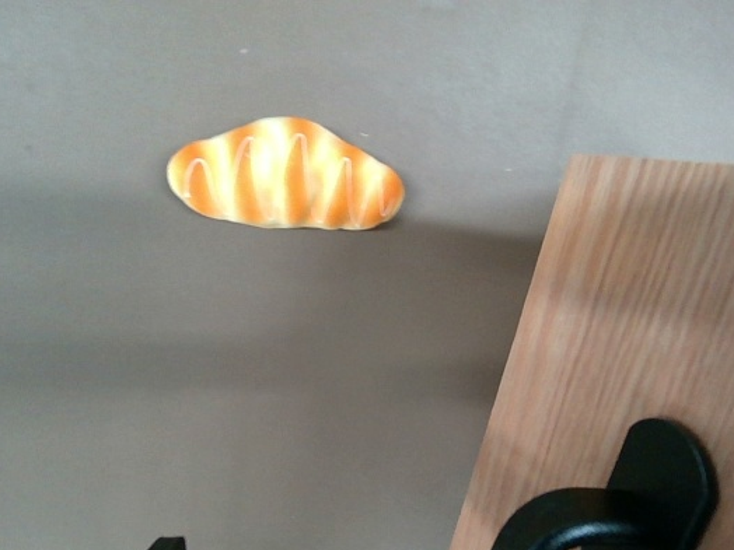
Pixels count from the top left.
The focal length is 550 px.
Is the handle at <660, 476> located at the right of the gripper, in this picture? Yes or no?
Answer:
yes
